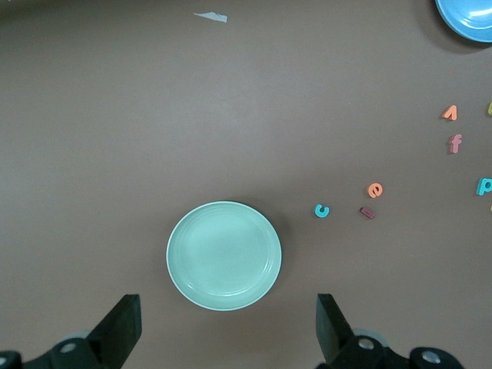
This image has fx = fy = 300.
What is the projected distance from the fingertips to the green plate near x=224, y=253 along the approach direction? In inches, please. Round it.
14 inches.
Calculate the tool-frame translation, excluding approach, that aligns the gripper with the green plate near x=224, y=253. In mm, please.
32 millimetres to the left / 86 millimetres down.
